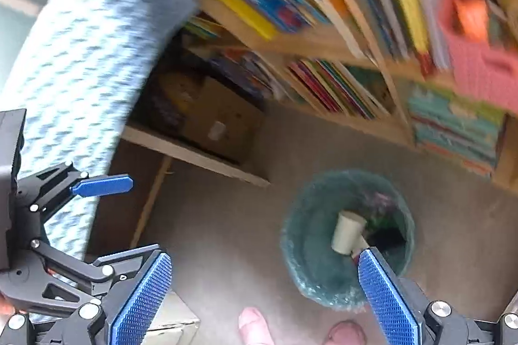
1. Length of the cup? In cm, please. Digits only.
10.3
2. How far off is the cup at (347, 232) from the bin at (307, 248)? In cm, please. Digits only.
11.7
